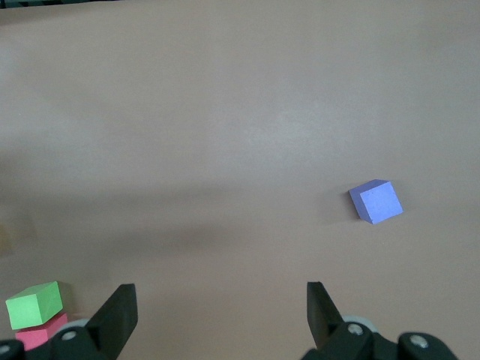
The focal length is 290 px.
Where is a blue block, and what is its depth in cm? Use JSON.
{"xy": [376, 200], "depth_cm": 50.7}
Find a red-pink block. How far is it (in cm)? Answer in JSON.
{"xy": [34, 337], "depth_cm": 53.8}
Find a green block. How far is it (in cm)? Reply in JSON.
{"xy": [37, 304], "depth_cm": 53.3}
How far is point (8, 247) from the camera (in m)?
0.593
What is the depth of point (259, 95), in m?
0.554
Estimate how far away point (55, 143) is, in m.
0.572
